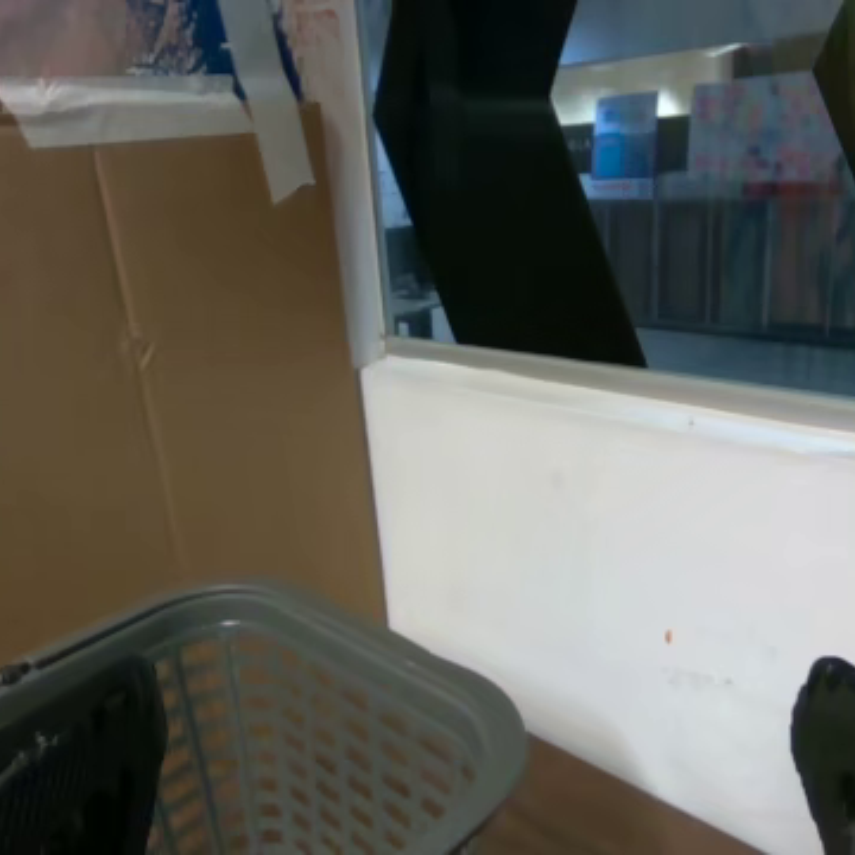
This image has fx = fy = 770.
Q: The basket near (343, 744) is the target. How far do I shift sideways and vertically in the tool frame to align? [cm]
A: 8.2 cm left, 32.3 cm down
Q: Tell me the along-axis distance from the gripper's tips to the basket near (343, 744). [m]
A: ~0.280 m
